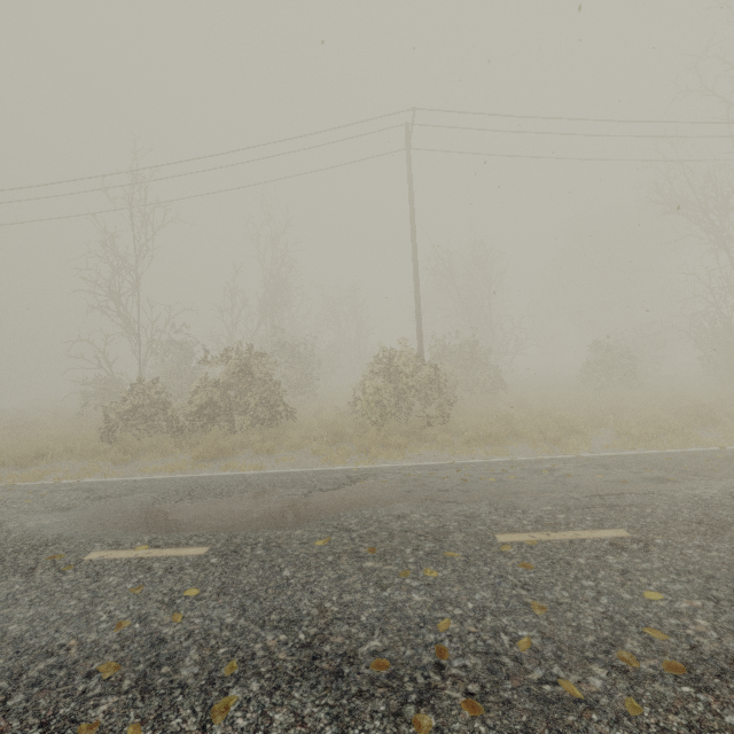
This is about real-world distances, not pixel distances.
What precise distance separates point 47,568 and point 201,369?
1961 cm

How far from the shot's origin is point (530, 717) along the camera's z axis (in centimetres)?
224

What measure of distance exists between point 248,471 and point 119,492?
7.84 feet

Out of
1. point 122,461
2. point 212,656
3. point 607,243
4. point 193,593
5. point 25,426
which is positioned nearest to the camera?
point 212,656

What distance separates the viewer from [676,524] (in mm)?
4379

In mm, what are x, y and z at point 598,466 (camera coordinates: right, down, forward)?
(4339, 1863, 6891)

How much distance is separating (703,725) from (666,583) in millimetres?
1445

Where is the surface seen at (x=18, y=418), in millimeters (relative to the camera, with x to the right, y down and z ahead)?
(-20717, 3038, 21844)

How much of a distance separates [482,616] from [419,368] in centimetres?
949

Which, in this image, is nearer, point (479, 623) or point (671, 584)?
point (479, 623)

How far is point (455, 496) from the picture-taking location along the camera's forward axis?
18.8ft

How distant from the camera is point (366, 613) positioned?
3.21 metres

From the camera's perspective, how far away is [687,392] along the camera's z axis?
1570 cm

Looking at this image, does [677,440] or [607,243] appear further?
[607,243]

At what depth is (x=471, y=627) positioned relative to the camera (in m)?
2.96

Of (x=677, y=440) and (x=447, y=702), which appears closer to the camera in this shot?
(x=447, y=702)

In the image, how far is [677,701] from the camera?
2285 millimetres

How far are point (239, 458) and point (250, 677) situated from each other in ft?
26.0

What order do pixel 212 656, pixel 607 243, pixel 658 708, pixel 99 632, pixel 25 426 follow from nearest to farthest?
pixel 658 708, pixel 212 656, pixel 99 632, pixel 25 426, pixel 607 243

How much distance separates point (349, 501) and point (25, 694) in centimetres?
383

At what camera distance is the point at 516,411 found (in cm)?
1273

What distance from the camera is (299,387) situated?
68.3 feet

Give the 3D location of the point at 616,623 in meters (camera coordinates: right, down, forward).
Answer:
(1.98, 2.04, 2.92)
